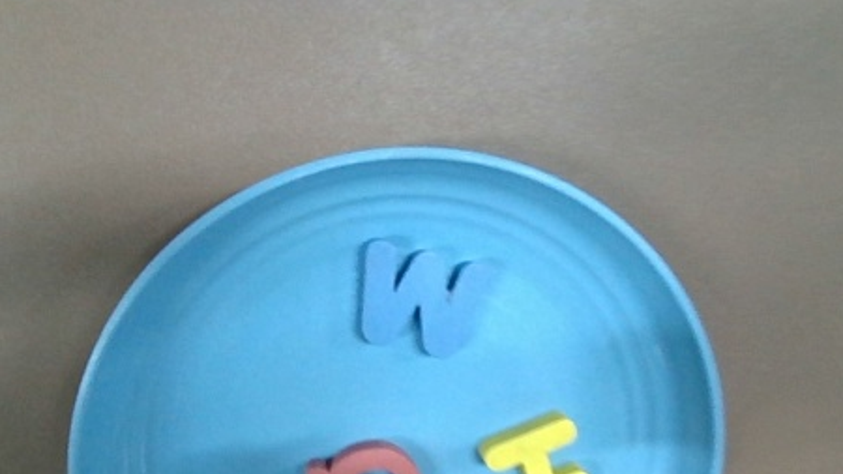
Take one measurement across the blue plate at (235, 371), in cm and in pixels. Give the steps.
Real size ≈ 19.1 cm
Edges: (75, 412), (719, 406)
Size in pixels = sqrt((719 - 75)^2 + (412 - 406)^2) = 644 px
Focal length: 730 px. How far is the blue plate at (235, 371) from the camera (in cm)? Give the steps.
Depth = focal length * real size / size in pixels = 730 * 19.1 / 644 = 21.7 cm
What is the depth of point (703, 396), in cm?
22.8
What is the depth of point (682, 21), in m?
0.22
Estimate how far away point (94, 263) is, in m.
0.21
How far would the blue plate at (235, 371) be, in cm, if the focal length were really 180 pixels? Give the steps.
Depth = focal length * real size / size in pixels = 180 * 19.1 / 644 = 5.3 cm
